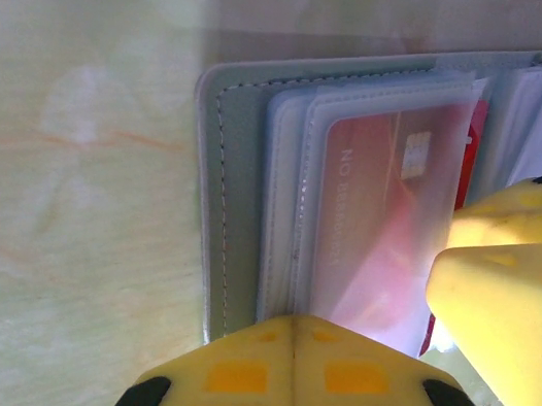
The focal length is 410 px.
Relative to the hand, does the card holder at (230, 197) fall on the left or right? Looks like left.
